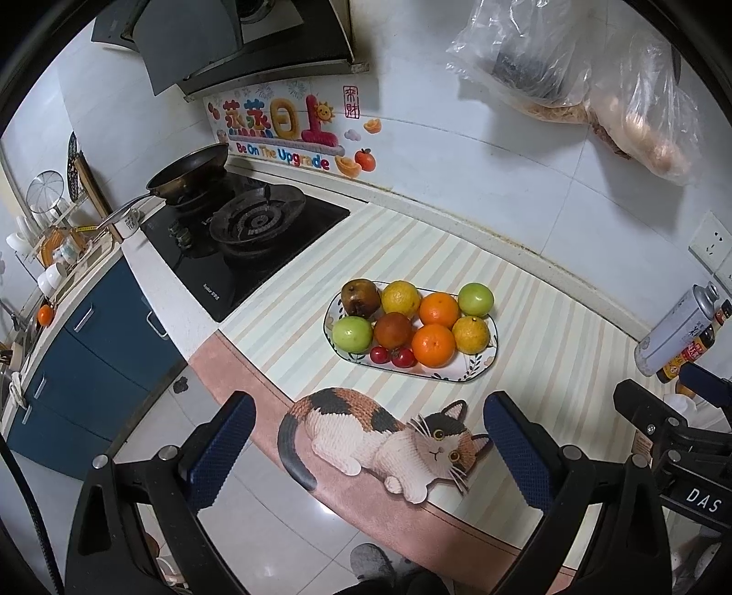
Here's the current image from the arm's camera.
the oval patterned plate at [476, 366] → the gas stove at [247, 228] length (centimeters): 56.9
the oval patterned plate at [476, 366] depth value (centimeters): 39.5
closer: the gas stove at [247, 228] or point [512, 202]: point [512, 202]
